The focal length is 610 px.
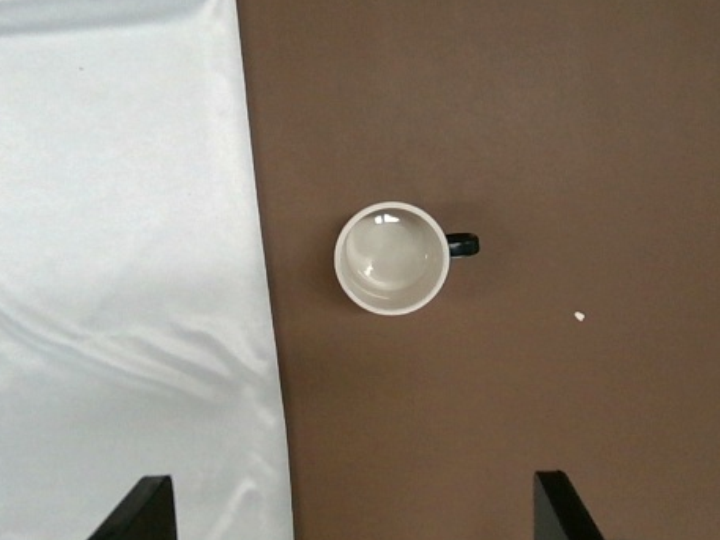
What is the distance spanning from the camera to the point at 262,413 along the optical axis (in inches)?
23.98

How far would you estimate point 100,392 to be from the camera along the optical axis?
611 millimetres

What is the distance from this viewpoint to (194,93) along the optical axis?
1.872 ft

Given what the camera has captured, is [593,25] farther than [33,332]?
No

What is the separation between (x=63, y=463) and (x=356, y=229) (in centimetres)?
37.3

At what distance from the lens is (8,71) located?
1.874 ft

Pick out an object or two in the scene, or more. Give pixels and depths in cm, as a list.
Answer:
- cloth (62, 274): 59.6 cm
- mug (393, 262): 58.6 cm

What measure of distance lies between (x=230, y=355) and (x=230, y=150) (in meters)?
0.20

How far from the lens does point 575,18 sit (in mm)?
553

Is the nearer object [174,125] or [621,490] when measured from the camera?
[174,125]

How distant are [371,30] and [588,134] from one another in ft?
0.75

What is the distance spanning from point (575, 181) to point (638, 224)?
7.6cm

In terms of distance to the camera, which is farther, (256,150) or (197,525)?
(197,525)

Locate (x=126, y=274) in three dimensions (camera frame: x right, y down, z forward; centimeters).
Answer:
(-22.2, 0.4, 59.5)

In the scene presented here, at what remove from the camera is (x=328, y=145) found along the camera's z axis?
576 millimetres

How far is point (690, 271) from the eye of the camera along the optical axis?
1.912 ft

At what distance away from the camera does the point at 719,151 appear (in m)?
0.57

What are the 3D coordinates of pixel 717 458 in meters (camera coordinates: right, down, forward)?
(0.370, 0.196, 0.608)
